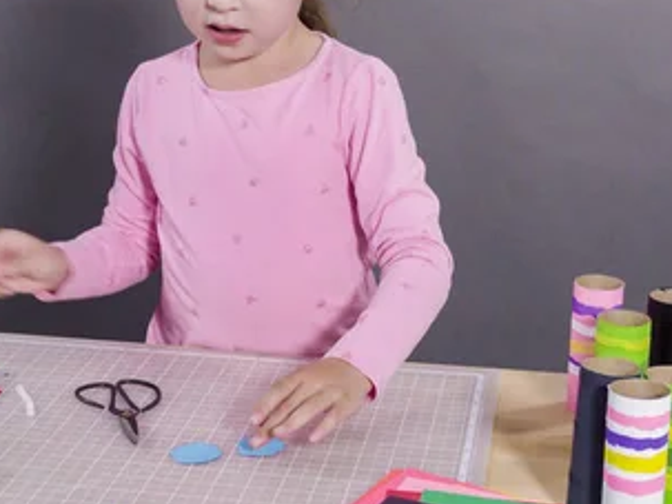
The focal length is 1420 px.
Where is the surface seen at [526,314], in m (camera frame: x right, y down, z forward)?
(0.33, 0.11, 2.50)

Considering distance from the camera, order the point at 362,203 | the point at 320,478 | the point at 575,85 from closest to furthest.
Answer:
the point at 320,478 < the point at 362,203 < the point at 575,85

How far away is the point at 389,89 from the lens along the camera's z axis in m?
1.64

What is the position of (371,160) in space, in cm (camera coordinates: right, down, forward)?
(4, -10, 162)

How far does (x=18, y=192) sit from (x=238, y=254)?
1.01m

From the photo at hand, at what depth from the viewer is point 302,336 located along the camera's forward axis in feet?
5.50

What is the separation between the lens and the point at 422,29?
2.38 meters

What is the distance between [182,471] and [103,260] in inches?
22.1

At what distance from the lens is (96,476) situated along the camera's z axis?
114 centimetres

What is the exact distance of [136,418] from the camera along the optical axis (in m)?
1.24

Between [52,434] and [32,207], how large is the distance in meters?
1.40

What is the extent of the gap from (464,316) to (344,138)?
3.07 feet

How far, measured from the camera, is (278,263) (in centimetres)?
167

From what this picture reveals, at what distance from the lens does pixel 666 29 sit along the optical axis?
2334 mm

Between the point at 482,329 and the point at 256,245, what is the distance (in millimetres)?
927

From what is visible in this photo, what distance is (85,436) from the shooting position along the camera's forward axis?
122 centimetres

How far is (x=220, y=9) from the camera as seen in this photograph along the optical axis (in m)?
1.49

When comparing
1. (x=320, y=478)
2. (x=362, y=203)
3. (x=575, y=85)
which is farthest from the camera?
(x=575, y=85)

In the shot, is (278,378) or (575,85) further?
(575,85)

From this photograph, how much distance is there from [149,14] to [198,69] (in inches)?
30.9

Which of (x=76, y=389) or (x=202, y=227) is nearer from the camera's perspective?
(x=76, y=389)

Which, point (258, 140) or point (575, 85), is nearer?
point (258, 140)

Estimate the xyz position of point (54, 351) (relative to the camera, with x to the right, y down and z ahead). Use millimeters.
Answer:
(-281, 100, 1409)
